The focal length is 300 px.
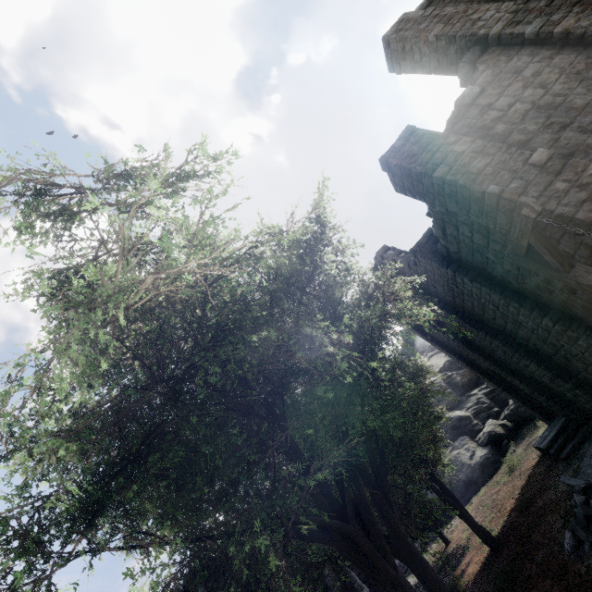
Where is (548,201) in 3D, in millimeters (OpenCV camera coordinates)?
(5056, -1902, 5938)

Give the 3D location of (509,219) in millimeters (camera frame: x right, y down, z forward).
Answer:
(4927, -1763, 6840)

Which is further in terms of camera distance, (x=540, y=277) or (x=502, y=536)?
(x=502, y=536)

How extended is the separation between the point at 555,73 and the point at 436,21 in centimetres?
475

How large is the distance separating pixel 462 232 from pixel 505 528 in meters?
15.1

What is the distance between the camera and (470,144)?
23.8ft

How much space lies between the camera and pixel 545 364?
12.8 meters

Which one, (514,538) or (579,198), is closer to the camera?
(579,198)

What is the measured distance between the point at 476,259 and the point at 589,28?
5990 mm

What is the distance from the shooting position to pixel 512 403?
2592 cm

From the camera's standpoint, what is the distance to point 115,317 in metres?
2.46

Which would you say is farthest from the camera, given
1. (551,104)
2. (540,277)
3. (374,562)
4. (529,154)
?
(540,277)

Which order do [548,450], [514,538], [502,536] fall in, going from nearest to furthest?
[514,538] → [502,536] → [548,450]

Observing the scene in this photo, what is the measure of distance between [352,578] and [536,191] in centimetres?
1775

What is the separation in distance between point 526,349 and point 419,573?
1114 cm

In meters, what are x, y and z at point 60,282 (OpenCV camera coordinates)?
(-3.52, -0.20, 4.43)

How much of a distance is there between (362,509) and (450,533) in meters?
22.5

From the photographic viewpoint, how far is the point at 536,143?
6.81m

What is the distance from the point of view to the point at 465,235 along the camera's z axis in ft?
30.6

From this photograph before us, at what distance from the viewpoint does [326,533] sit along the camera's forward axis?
5633 mm

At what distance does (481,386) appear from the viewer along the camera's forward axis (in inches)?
1355

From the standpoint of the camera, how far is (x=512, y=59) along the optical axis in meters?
8.07

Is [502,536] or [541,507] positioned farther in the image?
[502,536]
